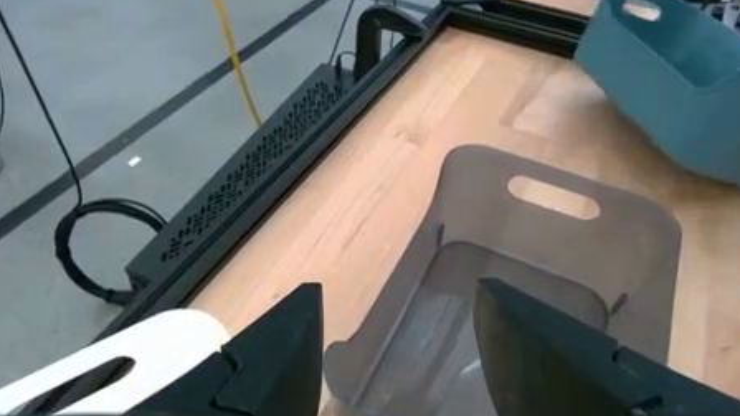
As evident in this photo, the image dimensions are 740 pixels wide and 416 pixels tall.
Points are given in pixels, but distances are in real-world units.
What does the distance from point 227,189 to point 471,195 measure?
0.514 metres

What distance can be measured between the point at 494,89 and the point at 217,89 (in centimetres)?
160.9

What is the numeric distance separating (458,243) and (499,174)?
66 millimetres

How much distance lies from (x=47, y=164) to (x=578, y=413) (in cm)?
186.9

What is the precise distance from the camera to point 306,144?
445 mm

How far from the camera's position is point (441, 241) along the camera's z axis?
387mm

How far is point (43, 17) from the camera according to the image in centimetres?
227.6

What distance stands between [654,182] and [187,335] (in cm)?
39.1

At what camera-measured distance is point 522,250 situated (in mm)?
379

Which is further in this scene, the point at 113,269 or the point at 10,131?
the point at 10,131

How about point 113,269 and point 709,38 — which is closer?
point 709,38

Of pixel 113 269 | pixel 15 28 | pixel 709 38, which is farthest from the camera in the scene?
pixel 15 28

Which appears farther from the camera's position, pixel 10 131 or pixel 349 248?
pixel 10 131

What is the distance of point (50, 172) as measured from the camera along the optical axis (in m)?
1.593

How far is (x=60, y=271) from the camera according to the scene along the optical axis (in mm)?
1339

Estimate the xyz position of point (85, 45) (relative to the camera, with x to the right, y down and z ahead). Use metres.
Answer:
(-1.173, -0.670, 2.130)

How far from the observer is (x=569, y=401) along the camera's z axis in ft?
0.232

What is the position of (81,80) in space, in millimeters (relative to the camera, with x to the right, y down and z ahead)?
(-1085, -482, 1948)

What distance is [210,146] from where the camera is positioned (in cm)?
172.4

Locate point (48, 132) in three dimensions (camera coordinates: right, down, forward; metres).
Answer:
(-1.075, -0.251, 1.726)

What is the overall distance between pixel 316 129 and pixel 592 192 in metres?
0.228

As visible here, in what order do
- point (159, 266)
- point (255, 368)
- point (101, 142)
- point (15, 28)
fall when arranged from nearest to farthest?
point (255, 368) → point (159, 266) → point (101, 142) → point (15, 28)

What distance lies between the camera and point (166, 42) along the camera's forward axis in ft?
7.146
